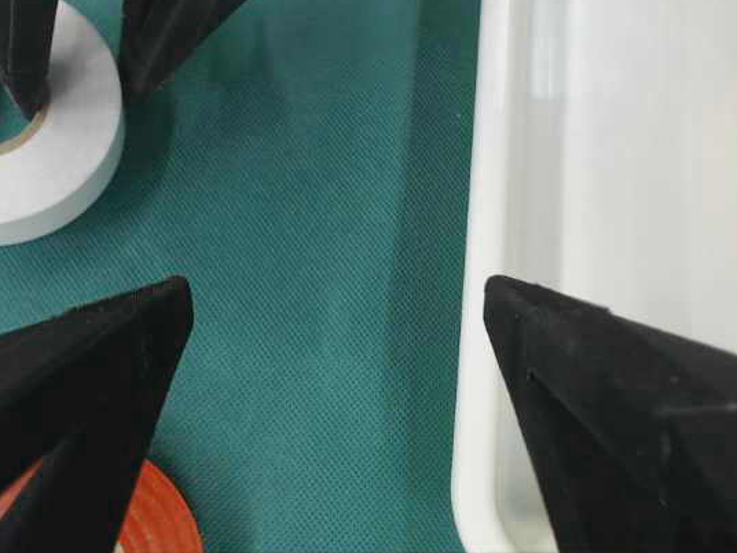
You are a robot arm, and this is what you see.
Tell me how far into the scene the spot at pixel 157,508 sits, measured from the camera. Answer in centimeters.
22.9 cm
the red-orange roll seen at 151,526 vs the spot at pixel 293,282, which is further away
the spot at pixel 293,282
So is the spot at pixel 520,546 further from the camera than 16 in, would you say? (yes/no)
no
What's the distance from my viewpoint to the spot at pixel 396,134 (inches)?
11.0 in
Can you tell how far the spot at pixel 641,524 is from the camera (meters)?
0.116 m
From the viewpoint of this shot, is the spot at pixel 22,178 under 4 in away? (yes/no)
no
